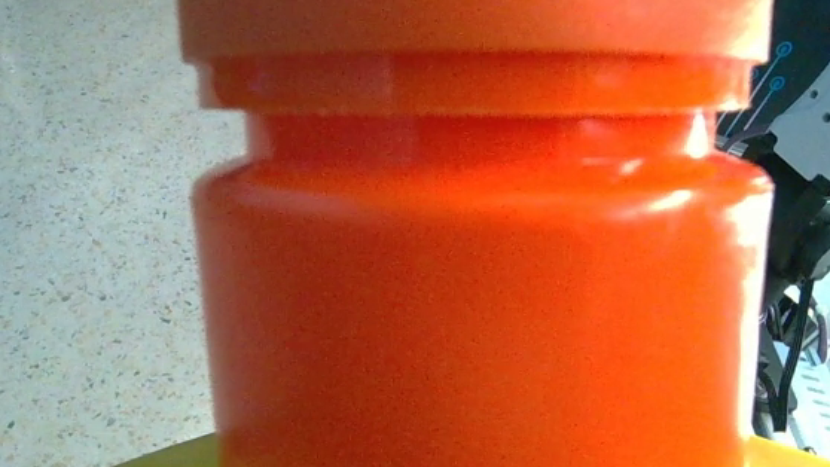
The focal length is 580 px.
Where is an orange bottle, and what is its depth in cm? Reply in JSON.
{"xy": [481, 243], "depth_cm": 4.3}
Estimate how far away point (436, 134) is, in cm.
4.5
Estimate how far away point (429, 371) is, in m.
0.045
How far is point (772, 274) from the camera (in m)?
0.411
